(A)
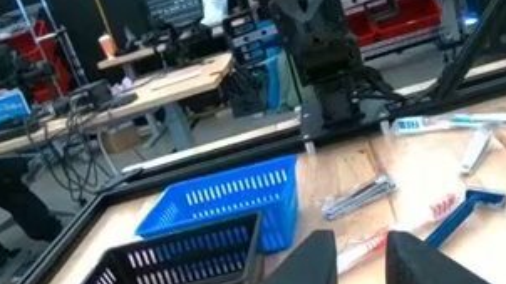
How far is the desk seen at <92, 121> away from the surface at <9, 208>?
139.0 cm

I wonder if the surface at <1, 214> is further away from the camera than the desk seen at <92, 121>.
Yes

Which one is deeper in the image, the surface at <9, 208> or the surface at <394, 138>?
The surface at <9, 208>

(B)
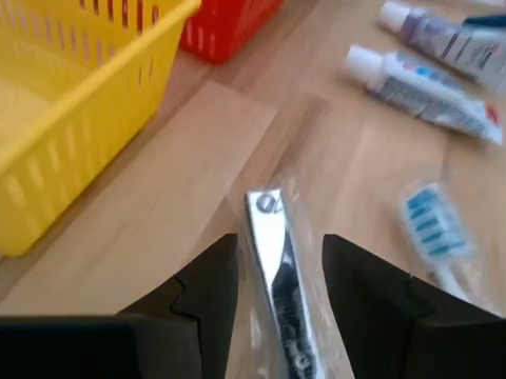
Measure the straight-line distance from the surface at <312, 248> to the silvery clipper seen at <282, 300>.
3.0 cm

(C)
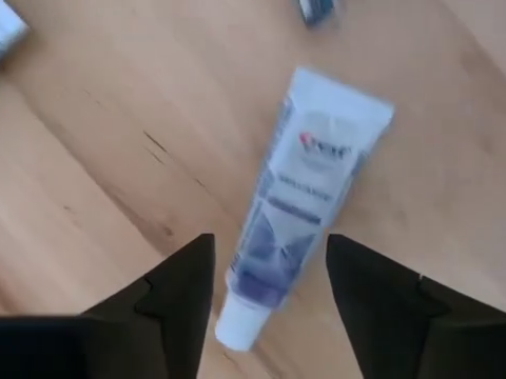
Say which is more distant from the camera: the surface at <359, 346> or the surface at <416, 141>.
The surface at <416, 141>

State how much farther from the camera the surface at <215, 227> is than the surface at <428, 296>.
7.5 cm

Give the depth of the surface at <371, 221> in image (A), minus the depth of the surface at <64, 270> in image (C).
35.9 cm

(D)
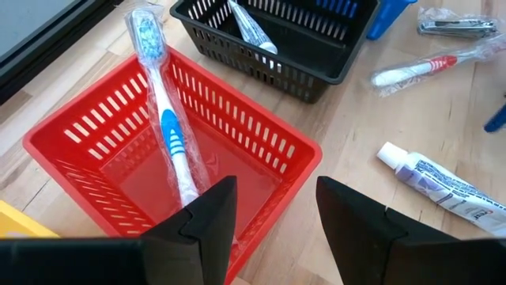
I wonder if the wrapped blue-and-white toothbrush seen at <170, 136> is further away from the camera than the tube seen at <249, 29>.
No

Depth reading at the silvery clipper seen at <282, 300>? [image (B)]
12.2 cm

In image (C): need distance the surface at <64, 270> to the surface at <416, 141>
15.8 cm

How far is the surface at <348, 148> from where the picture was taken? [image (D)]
22.1 cm

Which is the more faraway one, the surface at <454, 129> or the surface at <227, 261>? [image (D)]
The surface at <454, 129>

